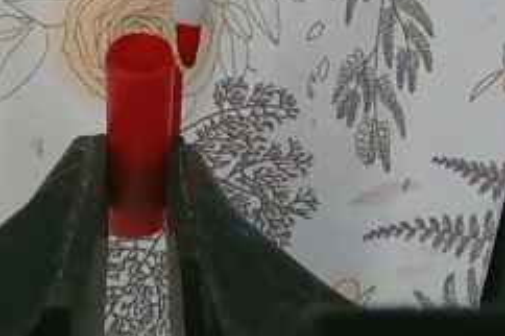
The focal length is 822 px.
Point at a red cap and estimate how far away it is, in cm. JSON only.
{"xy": [140, 126], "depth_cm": 13.2}
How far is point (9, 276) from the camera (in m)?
0.086
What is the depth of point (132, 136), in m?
0.133
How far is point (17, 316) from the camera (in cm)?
7.4
